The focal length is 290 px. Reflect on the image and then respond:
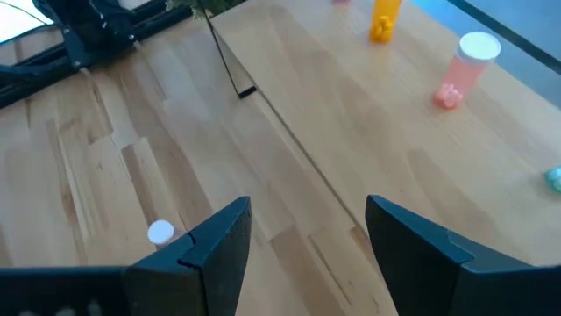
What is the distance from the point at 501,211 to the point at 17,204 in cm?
60.8

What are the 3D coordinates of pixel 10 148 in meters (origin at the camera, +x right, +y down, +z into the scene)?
(-0.464, -0.017, 0.473)

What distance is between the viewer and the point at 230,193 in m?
0.40

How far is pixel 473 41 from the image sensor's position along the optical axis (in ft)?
0.65

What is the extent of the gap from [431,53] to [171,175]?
36.6cm

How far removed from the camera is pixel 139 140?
452mm

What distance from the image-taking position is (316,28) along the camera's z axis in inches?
12.13

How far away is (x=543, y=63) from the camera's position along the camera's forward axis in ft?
4.66

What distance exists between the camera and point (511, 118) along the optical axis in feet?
0.79

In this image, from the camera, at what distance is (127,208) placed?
40.2 cm

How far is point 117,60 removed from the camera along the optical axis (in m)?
0.54

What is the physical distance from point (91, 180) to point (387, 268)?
1.555 ft

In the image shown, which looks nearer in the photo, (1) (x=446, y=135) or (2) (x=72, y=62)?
(1) (x=446, y=135)

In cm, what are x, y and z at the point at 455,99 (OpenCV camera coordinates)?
(14.3, -5.0, 23.8)

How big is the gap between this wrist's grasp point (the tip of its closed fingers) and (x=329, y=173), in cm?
12.6

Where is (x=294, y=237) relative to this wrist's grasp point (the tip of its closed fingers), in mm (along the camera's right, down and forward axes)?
(0, 81, 252)

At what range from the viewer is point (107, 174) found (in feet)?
1.41

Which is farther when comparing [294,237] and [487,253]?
[294,237]

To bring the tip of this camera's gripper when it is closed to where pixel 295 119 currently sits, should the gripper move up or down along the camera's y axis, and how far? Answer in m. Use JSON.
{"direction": "up", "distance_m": 0.054}

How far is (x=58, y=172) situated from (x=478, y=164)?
557 mm

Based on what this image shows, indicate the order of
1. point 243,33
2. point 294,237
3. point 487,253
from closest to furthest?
point 487,253 < point 243,33 < point 294,237

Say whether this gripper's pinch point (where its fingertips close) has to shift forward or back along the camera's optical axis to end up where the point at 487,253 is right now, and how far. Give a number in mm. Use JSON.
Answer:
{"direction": "back", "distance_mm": 47}

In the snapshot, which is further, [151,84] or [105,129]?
[151,84]

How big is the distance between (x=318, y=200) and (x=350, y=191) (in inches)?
6.21

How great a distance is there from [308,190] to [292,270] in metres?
0.10

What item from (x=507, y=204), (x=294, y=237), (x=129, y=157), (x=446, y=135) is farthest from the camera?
(x=129, y=157)

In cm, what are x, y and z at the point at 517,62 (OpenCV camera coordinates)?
(118.4, -49.3, 143.7)
